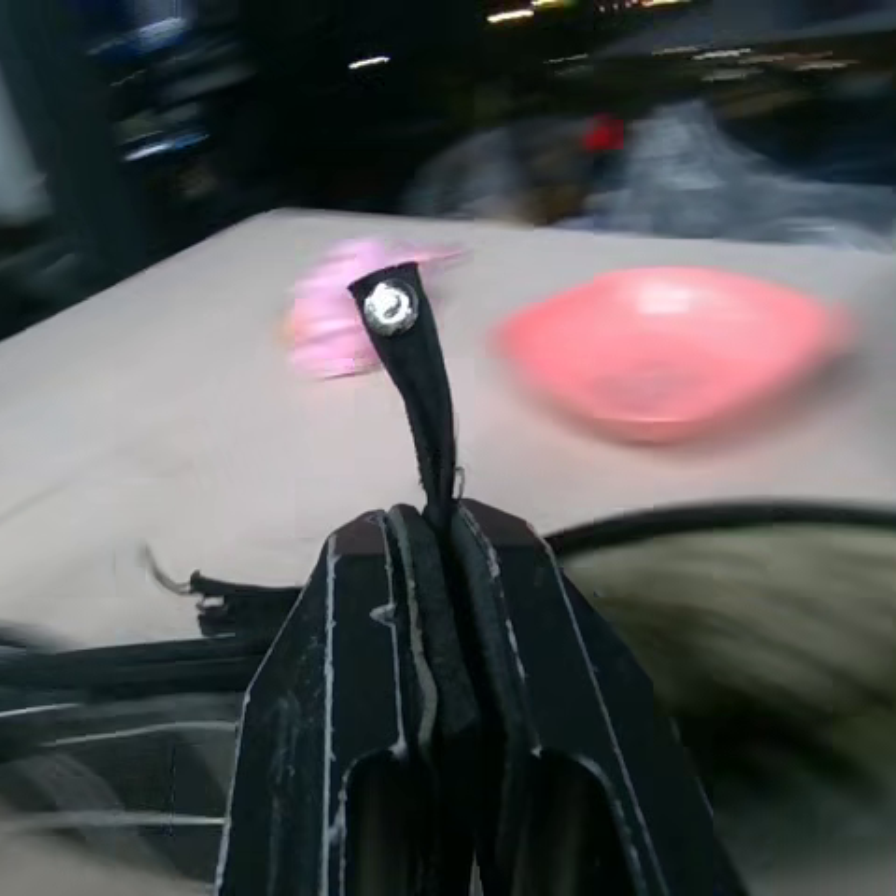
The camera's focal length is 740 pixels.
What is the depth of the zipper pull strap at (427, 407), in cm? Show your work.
Real size ≈ 2.8 cm
Edges: (381, 269), (453, 485)
Size in the image = √((453 - 381)² + (485 - 269)²) = 228 px
Distance = focal length · real size / size in the image = 740 · 2.8 / 228 = 9.1 cm
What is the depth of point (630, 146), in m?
0.859
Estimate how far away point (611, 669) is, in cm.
6.3
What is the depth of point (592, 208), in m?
0.889
